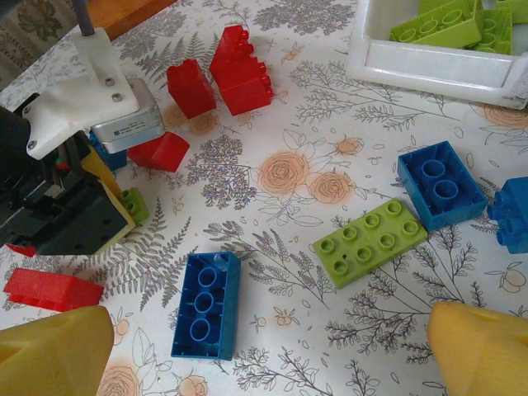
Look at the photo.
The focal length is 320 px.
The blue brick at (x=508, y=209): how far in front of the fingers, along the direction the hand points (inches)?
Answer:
3.2 in
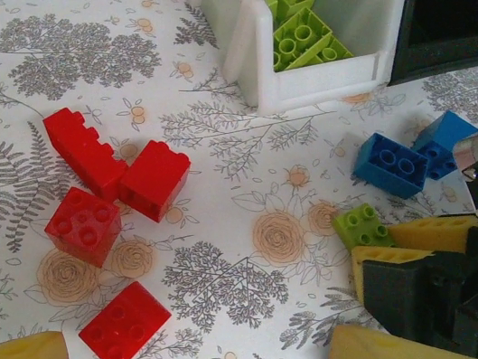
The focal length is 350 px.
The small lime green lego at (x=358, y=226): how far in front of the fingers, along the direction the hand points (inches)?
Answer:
6.3 in
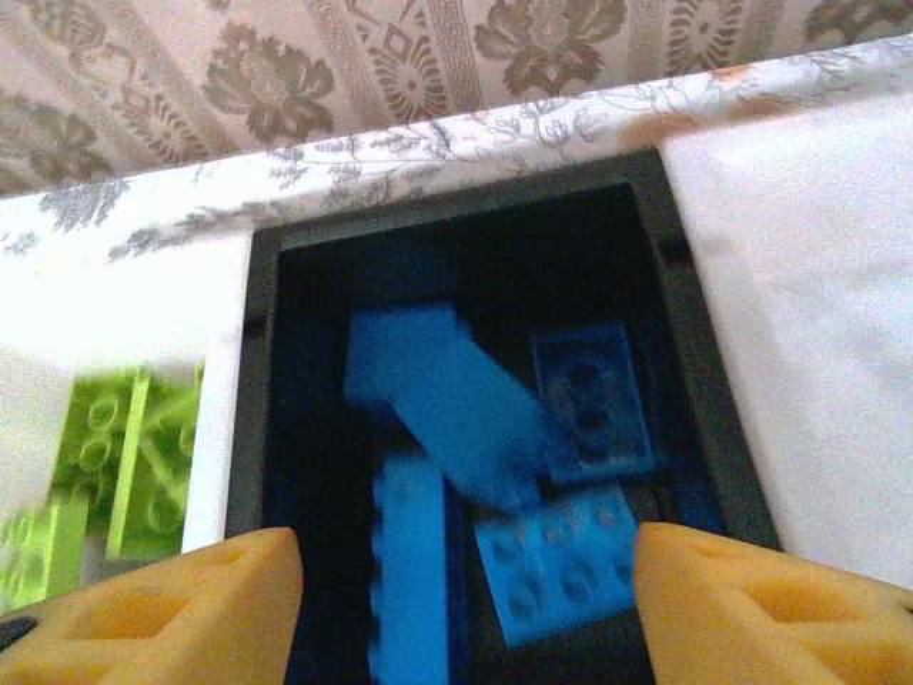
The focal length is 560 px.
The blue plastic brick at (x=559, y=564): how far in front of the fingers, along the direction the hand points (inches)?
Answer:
2.0 in
